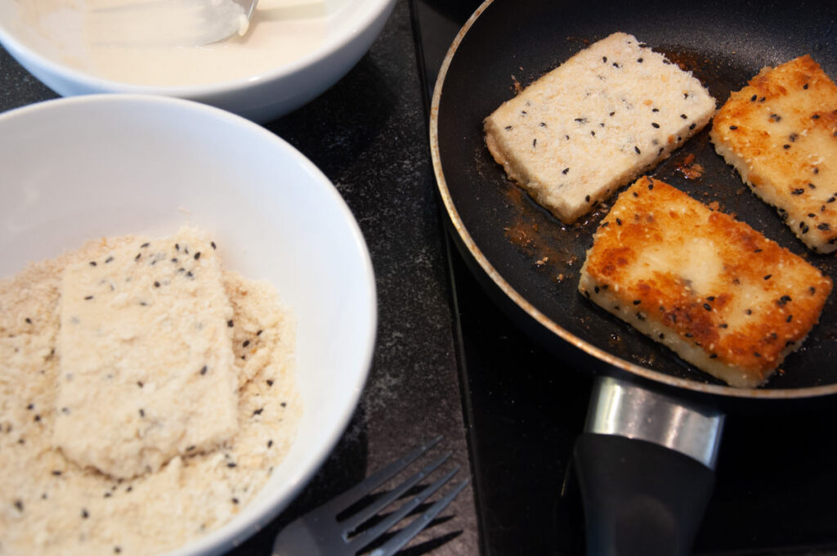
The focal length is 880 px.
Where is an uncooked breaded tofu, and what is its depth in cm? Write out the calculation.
Position in the image: (145, 356)
Endpoints: (125, 477), (165, 239)
Apparent size = sqrt((165 - 125)**2 + (477 - 239)**2) = 241 px
Actual size ~ 8.1 cm
Distance from the camera = focal length * actual size / apparent size = 880 * 8.1 / 241 = 29.6 cm
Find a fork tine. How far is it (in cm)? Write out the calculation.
Position in the image: (377, 479)
Endpoints: (329, 509), (441, 437)
Apparent size = sqrt((441 - 329)**2 + (509 - 437)**2) = 133 px
Actual size ~ 4.6 cm
Distance from the camera = focal length * actual size / apparent size = 880 * 4.6 / 133 = 30.4 cm
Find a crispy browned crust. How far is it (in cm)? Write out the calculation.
Position in the image: (702, 292)
Endpoints: (599, 230), (805, 335)
Apparent size = sqrt((805 - 599)**2 + (335 - 230)**2) = 231 px
Actual size ~ 9.4 cm
Distance from the camera = focal length * actual size / apparent size = 880 * 9.4 / 231 = 35.8 cm
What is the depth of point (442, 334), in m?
0.36
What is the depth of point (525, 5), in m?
0.43
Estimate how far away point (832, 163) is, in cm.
39.9
